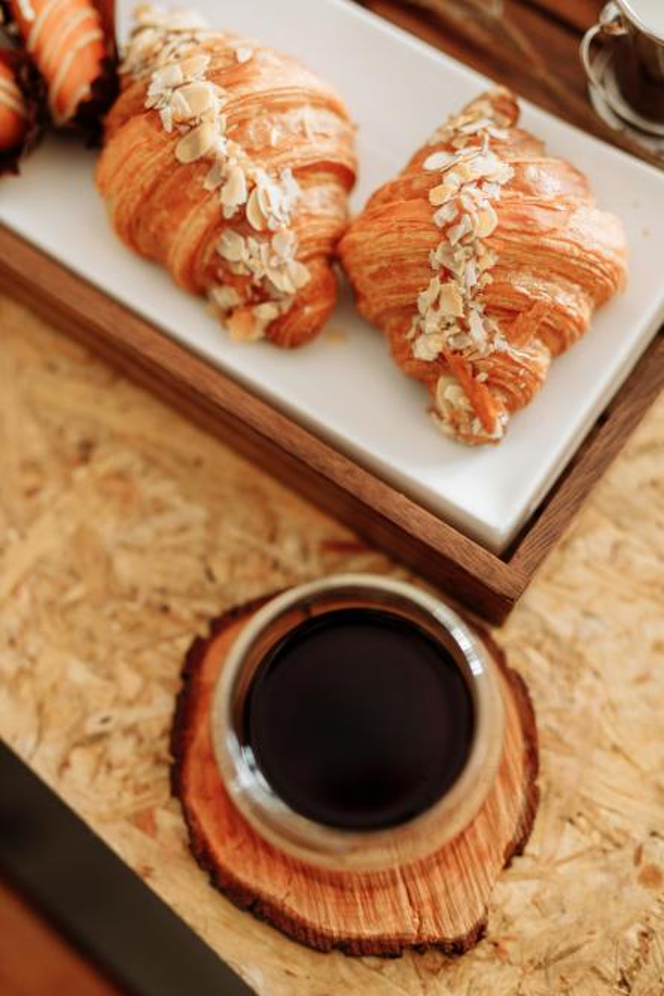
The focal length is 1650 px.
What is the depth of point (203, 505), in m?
0.55
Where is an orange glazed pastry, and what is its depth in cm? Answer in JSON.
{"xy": [484, 265], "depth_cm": 49.1}
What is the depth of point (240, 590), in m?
0.54
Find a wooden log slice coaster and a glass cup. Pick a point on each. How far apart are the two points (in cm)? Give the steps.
Wooden log slice coaster: pixel (350, 896), depth ~ 48.4 cm
Glass cup: pixel (320, 834), depth ~ 44.4 cm
Offset in the image plane ~ 2.8 cm
Depth offset = 48.4 - 44.4 = 4.0 cm
Total distance = sqrt(offset in the image plane**2 + depth offset**2) = sqrt(2.8**2 + 4.0**2) = 4.9 cm
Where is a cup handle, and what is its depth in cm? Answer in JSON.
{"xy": [587, 54], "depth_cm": 56.6}
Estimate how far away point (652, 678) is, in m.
0.52
